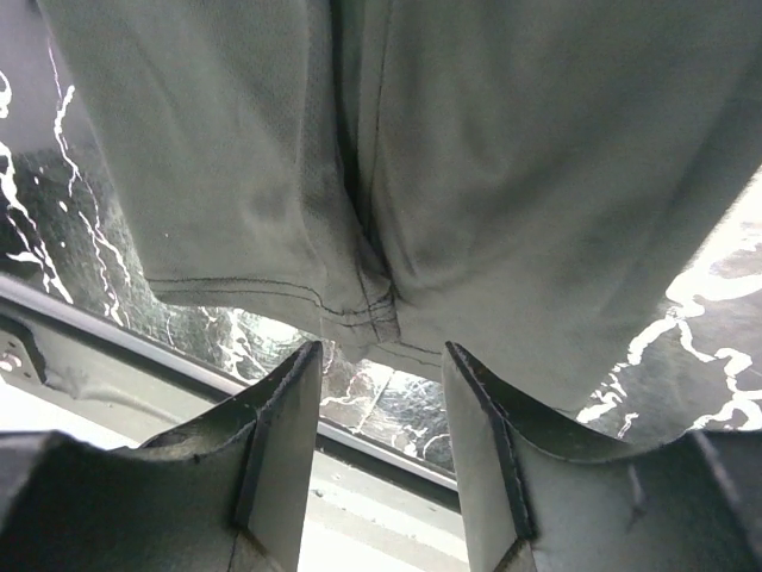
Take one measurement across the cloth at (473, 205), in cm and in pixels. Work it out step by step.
Actual size ≈ 23.2 cm
Opposite edges: (122, 205), (728, 205)
Size in pixels = 728 - 122 = 606 px
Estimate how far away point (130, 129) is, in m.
0.181
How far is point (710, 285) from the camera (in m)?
0.152
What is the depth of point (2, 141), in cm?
20.7
